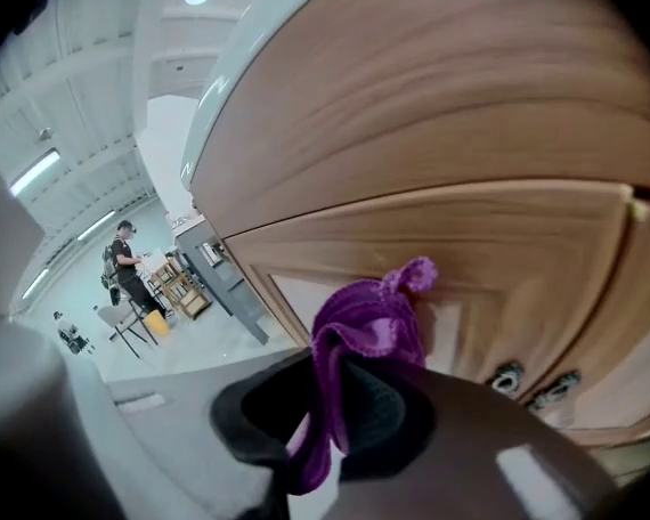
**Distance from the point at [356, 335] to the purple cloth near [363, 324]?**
0.9 cm.

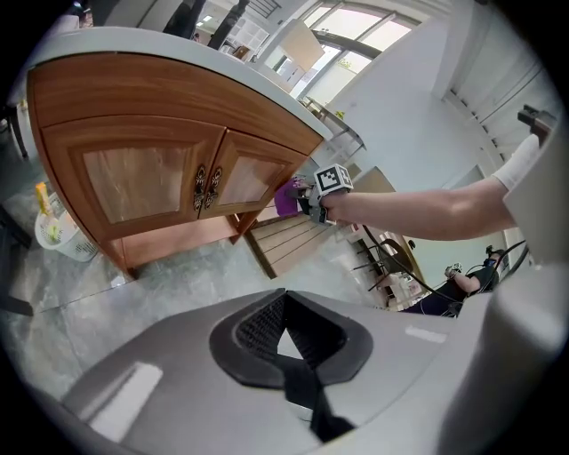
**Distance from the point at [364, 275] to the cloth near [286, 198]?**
207.5 cm.

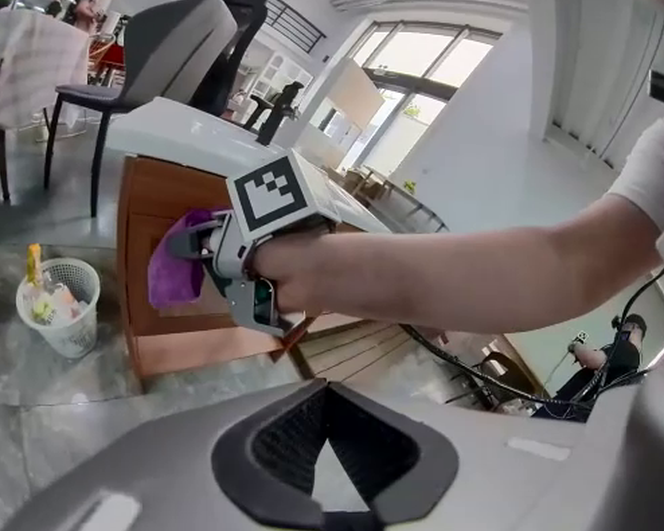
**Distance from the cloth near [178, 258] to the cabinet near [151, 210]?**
7.9 cm.

